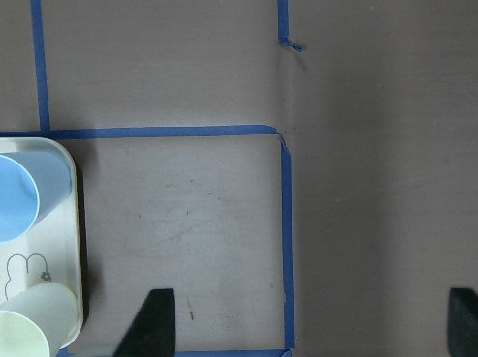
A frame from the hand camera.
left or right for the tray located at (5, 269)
left
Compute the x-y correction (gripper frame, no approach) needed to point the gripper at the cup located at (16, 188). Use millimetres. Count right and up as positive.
[-278, -27]
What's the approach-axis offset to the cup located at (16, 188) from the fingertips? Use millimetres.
284
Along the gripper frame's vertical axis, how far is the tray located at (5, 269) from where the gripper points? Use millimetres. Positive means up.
-116
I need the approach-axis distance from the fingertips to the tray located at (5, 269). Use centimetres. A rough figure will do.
29
